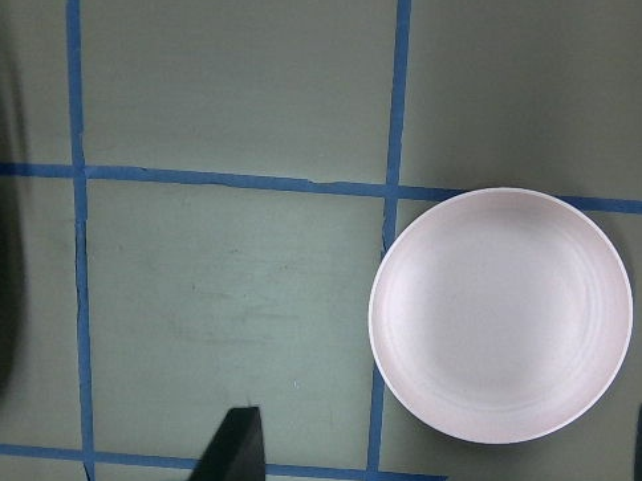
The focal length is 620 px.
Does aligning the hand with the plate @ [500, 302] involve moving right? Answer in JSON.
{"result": true}
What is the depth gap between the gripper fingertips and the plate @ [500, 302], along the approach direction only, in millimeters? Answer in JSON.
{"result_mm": 324}
